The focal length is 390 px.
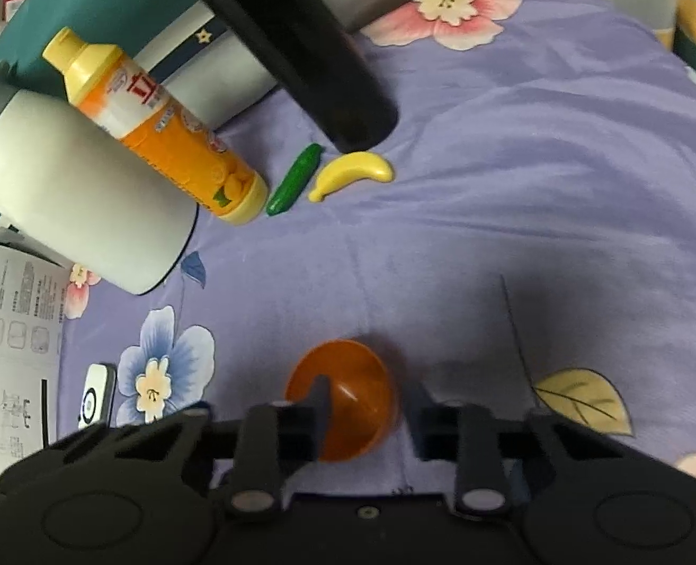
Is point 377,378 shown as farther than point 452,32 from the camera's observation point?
No

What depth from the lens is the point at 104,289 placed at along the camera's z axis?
1.575 feet

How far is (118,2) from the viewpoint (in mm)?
233

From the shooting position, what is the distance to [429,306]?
226mm

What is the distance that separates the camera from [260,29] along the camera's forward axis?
0.722ft

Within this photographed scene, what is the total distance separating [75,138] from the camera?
283 mm

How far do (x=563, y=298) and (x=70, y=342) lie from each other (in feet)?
1.982

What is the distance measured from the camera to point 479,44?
0.997ft

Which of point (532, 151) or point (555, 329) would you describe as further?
point (532, 151)

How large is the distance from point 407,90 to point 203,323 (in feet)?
0.901

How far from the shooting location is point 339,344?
0.634 feet

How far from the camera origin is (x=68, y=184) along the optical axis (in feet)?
0.945

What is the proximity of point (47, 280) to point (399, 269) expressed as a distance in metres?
0.618

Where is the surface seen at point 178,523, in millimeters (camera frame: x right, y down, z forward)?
(-26, 35, 47)

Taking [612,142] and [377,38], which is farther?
[377,38]

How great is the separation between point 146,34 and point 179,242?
0.225 metres

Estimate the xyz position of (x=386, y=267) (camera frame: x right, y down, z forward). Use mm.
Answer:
(25, -10, 253)

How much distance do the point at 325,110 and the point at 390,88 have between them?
86 millimetres

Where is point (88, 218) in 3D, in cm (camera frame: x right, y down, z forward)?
(-25.2, -6.3, 31.8)

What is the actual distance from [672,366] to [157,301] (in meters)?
0.440

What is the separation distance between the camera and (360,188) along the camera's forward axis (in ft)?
0.938

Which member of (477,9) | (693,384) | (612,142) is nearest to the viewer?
(693,384)

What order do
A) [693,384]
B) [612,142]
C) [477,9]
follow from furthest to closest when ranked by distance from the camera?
[477,9] → [612,142] → [693,384]
